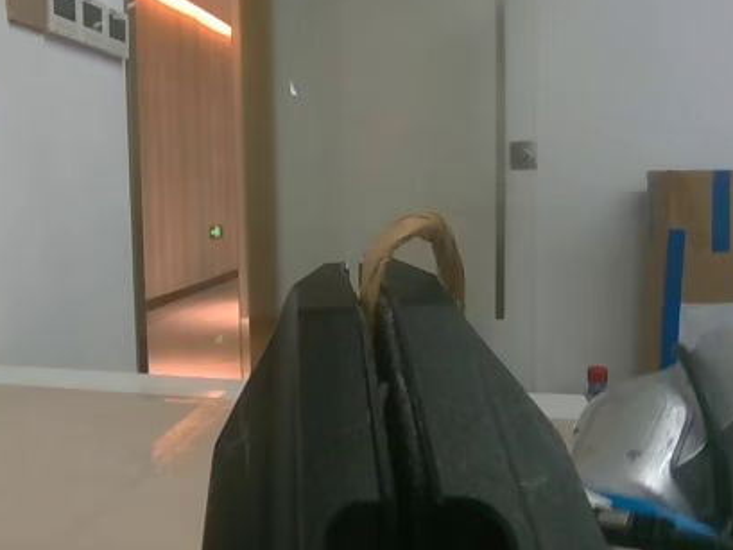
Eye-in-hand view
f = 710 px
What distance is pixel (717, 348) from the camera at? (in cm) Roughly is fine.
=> Roughly 31cm.
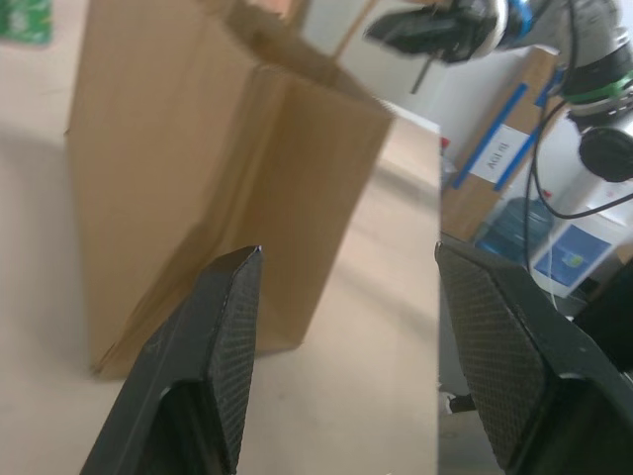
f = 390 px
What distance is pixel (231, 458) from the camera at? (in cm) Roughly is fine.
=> Roughly 7cm.
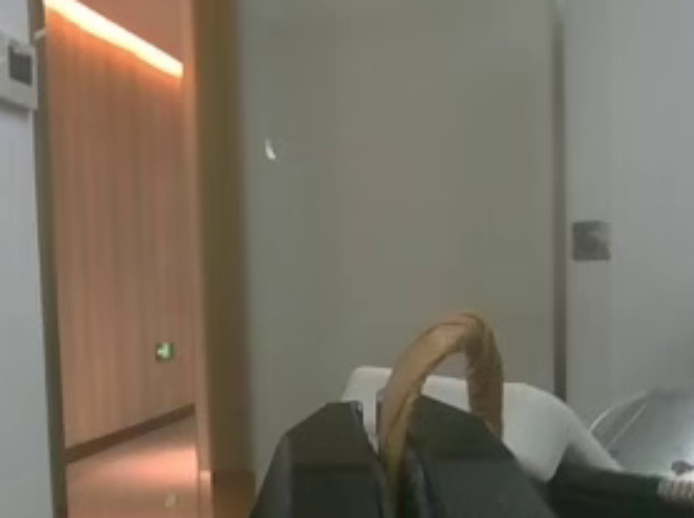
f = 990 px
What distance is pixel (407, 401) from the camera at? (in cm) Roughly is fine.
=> Roughly 9cm.
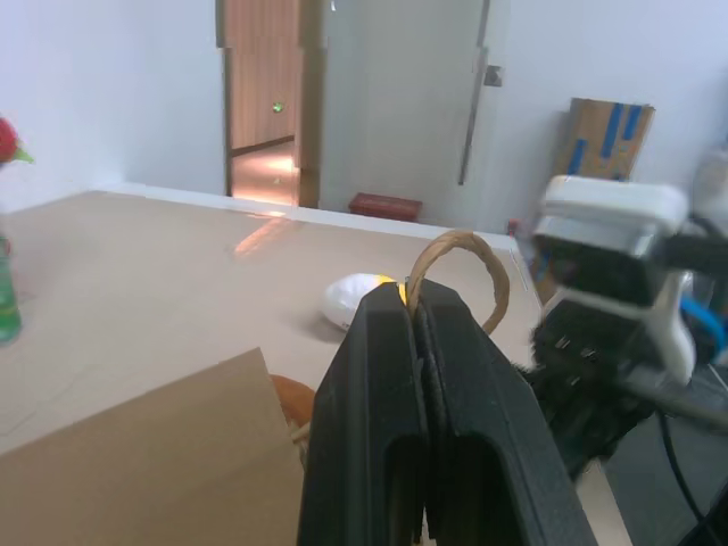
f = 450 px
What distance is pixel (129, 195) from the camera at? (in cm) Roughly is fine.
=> Roughly 82cm.
